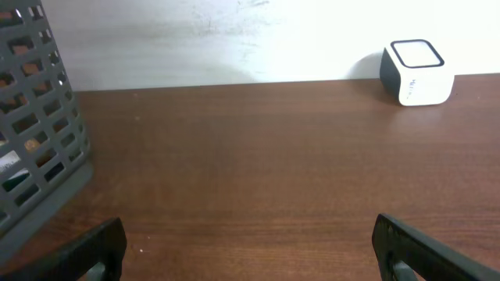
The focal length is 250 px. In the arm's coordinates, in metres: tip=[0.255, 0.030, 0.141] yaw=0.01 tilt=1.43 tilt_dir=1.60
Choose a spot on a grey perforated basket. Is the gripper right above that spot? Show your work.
Grey perforated basket: at (45, 168)
Spot straight below the gripper: below the image
Offset right in the image: about -0.238 m
Offset up in the image: about 0.153 m
Image right, in the arm's axes = (cos(yaw), sin(yaw)) = (cos(0.01), sin(0.01)) = (1.000, 0.010)
Image up, in the arm's axes = (-sin(yaw), cos(yaw)) = (-0.010, 1.000)
Move = offset right * image right + offset up * image up = -0.238 * (1.000, 0.010) + 0.153 * (-0.010, 1.000) = (-0.240, 0.151) m
Target = tip + move = (0.255, 0.030) + (-0.240, 0.151) = (0.015, 0.181) m
Length of the move = sqrt((-0.240)^2 + 0.151^2) = 0.284 m
Lined up (within 0.02 m)? 0.284 >= 0.02, so no
